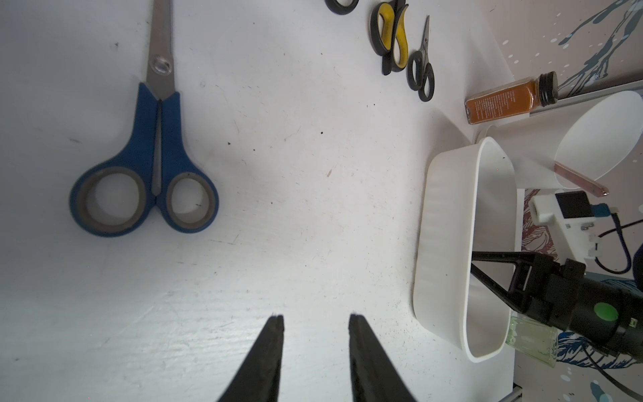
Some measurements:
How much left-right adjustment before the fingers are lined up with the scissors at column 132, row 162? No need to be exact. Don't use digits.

Ten centimetres to the left.

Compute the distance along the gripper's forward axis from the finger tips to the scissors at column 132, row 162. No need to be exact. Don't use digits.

Five centimetres.

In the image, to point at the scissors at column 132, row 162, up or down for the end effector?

Up.

